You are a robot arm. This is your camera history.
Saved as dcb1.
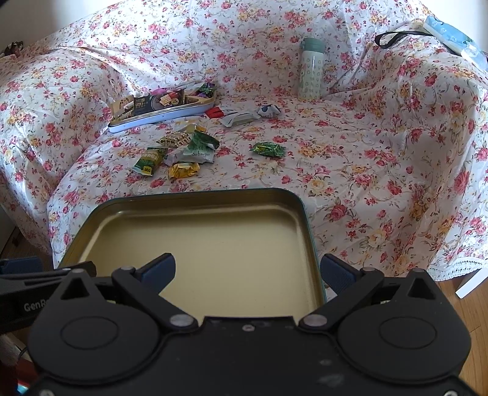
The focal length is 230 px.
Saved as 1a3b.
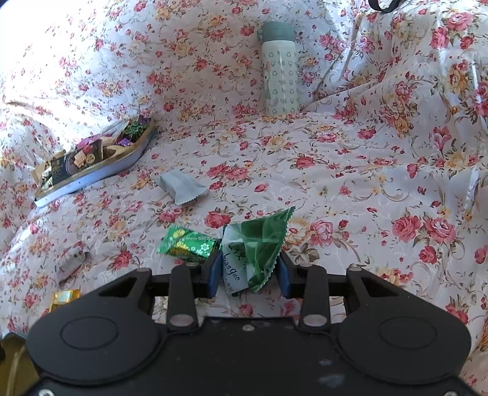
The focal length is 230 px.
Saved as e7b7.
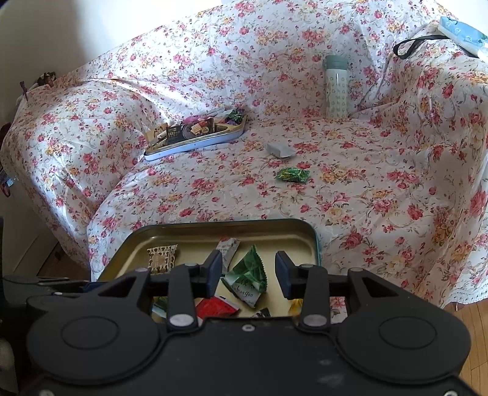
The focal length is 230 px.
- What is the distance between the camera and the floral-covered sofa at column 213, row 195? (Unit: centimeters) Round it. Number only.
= 41
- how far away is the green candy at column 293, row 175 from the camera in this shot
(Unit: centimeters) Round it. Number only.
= 38
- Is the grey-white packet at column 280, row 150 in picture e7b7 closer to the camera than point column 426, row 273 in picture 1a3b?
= no
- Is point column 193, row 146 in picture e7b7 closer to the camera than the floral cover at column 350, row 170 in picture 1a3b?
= no
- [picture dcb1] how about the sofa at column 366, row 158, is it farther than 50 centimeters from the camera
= no
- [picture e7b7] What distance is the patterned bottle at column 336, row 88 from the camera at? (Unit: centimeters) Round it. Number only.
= 53
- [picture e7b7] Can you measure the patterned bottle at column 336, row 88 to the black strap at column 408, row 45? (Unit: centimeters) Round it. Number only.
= 24
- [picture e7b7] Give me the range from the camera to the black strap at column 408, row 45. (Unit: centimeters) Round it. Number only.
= 33
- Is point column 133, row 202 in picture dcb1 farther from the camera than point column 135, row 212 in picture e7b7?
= no
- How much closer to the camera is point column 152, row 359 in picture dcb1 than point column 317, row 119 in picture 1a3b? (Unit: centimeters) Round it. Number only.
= 31
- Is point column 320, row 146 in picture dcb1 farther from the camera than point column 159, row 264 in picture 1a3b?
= yes
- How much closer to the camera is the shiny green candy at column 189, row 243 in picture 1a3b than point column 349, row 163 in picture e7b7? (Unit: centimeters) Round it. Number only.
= 22
